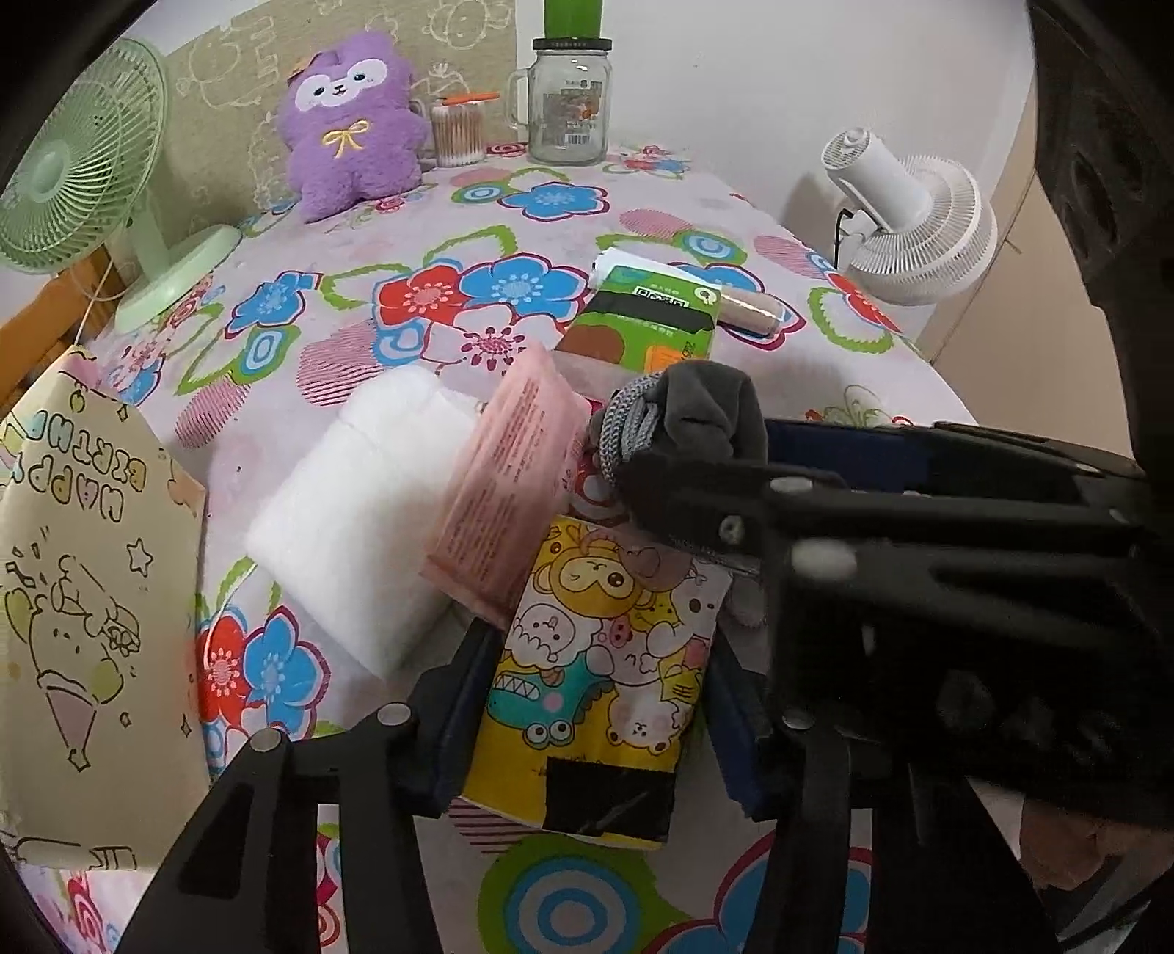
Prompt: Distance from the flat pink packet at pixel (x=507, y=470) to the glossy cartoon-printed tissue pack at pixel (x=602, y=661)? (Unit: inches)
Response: Roughly 2.4 in in a straight line.

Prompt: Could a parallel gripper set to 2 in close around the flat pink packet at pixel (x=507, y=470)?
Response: Yes

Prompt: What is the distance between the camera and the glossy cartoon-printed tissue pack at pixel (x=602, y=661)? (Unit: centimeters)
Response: Somewhere near 9.8 cm.

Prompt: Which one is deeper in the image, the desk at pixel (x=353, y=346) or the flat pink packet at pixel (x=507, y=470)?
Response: My answer is the desk.

